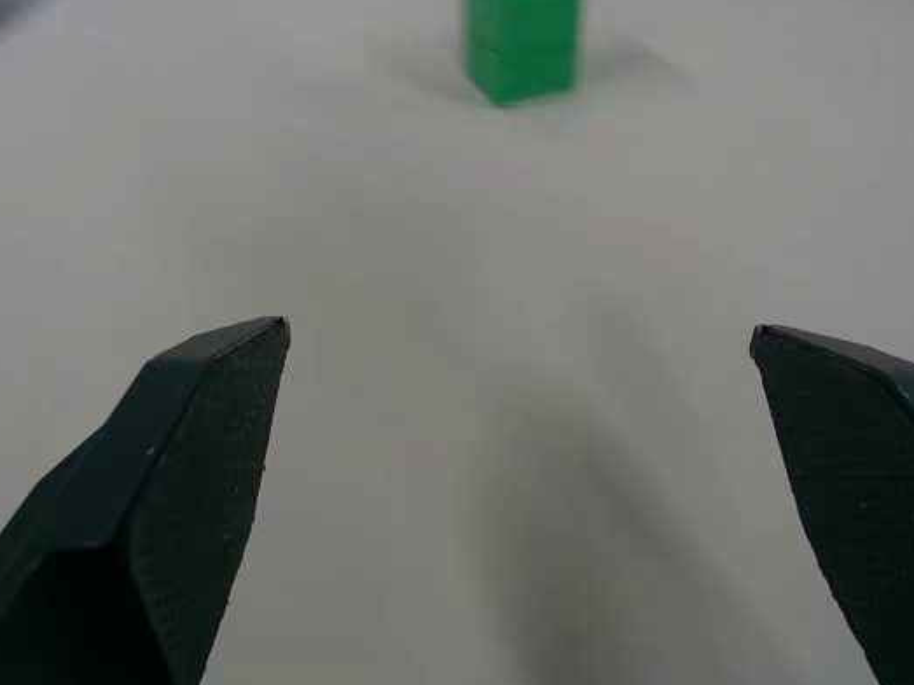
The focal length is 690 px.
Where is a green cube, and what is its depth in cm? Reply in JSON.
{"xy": [523, 25], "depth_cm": 24.4}
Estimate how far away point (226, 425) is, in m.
0.077
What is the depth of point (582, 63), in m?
0.279
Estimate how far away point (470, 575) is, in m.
0.124
